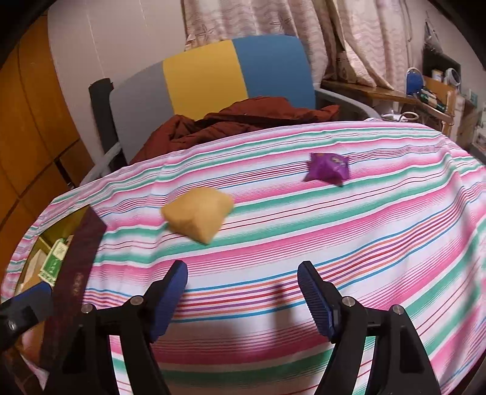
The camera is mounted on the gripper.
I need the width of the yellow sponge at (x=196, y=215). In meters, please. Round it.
0.06 m
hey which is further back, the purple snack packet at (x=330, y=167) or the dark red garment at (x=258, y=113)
The dark red garment
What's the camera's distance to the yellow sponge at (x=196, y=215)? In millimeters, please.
184 mm
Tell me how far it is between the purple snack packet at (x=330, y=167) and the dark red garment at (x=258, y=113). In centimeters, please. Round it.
36 cm
